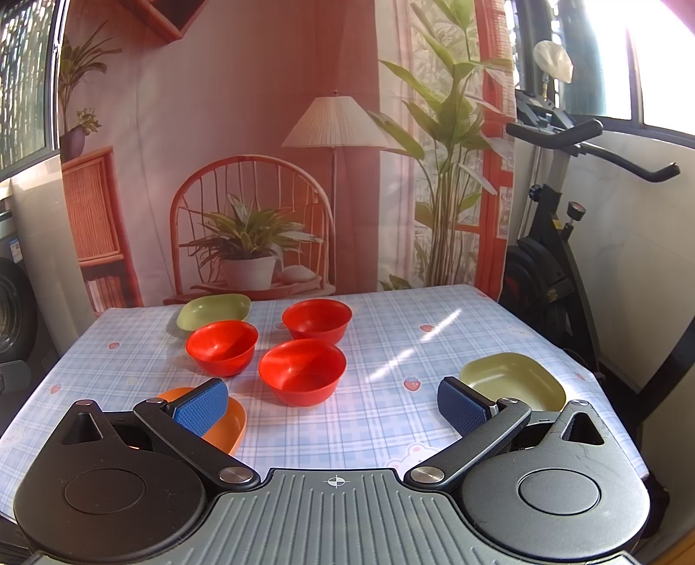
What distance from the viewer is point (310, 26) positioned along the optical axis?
52.7 cm

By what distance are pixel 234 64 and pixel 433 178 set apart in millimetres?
547

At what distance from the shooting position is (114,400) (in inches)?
15.93

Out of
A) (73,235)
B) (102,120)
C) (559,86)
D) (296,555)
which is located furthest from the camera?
(559,86)

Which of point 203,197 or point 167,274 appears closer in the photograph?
point 203,197

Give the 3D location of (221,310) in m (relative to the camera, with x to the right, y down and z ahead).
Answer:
(-0.231, 0.014, 0.643)

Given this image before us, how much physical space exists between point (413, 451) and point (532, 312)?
28.34 inches

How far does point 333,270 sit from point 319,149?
30.6cm

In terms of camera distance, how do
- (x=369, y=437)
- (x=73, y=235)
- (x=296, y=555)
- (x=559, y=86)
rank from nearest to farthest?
(x=296, y=555), (x=369, y=437), (x=73, y=235), (x=559, y=86)

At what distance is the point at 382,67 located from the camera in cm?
58.9

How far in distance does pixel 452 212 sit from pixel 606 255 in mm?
596

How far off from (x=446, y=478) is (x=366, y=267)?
2.583 feet

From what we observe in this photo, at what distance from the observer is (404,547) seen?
0.04 meters

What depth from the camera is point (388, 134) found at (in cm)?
67.0

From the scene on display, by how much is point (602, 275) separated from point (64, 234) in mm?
2049

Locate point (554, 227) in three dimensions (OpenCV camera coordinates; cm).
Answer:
(60.8, -21.0, 72.8)

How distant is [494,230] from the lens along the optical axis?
798mm

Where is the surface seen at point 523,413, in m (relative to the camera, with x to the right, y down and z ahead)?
(0.054, 0.031, 0.077)

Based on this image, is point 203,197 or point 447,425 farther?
point 203,197

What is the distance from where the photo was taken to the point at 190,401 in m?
0.10

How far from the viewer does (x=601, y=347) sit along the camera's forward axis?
0.81 metres

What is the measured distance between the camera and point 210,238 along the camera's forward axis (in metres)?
0.74

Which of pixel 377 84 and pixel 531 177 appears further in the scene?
pixel 531 177
